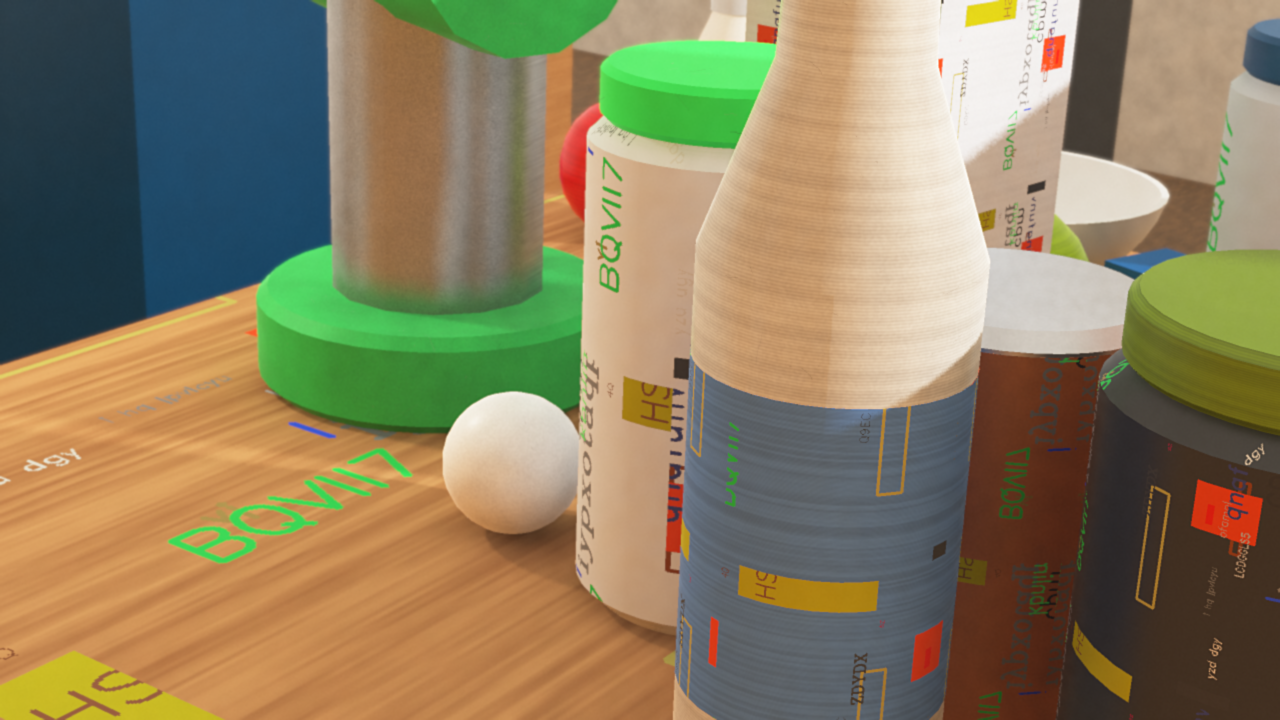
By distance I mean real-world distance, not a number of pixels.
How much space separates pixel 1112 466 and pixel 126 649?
0.268 metres

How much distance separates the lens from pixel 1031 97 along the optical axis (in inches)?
22.34

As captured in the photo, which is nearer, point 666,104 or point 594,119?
point 666,104

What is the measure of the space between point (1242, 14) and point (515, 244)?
406.5 centimetres

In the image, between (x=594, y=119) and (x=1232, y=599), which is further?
(x=594, y=119)

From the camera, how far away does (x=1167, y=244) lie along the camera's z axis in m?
4.029

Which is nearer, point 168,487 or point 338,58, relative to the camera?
point 168,487

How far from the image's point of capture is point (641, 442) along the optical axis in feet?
1.633

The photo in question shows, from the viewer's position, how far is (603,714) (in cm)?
47.8

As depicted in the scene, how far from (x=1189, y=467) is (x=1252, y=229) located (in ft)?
0.979

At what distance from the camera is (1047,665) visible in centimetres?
45.5

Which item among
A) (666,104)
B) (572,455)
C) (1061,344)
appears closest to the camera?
(1061,344)

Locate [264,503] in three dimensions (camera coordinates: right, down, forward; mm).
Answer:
(-117, 45, 590)

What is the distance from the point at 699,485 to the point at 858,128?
8.2 centimetres

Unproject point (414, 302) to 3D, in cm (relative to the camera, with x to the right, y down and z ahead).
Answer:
(-7.8, -2.0, 65.8)

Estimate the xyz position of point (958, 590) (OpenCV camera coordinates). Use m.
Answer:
(0.076, 0.055, 0.450)

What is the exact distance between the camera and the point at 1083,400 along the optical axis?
1.418 ft

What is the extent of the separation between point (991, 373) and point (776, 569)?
82 mm

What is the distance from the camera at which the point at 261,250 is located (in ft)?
7.574

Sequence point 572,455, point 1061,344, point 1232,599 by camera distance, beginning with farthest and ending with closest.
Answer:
point 572,455 → point 1061,344 → point 1232,599

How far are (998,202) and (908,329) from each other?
218 mm

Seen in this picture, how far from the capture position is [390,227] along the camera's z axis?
0.650 meters

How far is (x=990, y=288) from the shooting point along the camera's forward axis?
18.03 inches
